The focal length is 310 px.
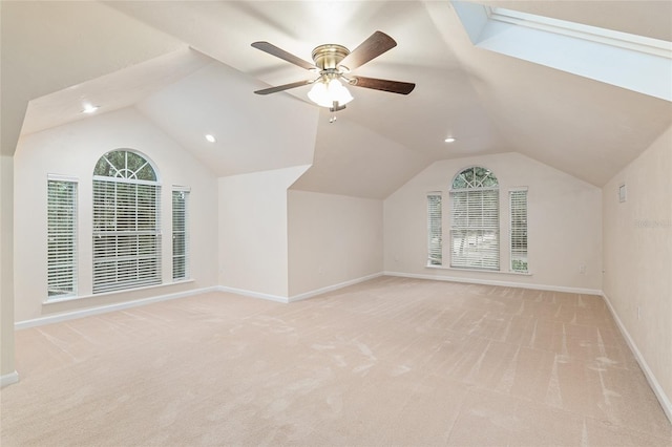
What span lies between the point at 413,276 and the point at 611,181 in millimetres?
4115

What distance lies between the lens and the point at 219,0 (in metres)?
1.89

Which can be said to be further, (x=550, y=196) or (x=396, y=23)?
(x=550, y=196)

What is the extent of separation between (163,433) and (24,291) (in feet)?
11.8

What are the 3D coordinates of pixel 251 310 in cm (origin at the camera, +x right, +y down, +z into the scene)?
(-131, 134, 484)

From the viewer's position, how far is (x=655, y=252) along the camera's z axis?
2.46 metres

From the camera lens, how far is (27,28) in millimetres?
1986

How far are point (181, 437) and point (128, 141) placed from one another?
4.72 metres

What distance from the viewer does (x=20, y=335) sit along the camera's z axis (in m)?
3.80

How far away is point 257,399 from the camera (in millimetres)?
2367

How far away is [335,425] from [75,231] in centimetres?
465

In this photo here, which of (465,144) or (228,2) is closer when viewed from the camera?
(228,2)

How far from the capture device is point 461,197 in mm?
6863

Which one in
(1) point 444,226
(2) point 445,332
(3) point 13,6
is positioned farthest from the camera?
(1) point 444,226

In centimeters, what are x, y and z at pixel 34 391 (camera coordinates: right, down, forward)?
(-242, 135, 250)

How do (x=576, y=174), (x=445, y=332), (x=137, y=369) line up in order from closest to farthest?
(x=137, y=369) → (x=445, y=332) → (x=576, y=174)

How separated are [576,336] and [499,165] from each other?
3.76 meters

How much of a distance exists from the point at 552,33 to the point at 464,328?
319 centimetres

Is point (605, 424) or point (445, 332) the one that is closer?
point (605, 424)

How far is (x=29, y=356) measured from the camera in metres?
3.19

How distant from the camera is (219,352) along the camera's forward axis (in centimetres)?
325

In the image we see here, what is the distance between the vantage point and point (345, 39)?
7.45 ft

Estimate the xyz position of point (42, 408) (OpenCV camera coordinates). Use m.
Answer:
(-2.14, 1.35, 2.28)
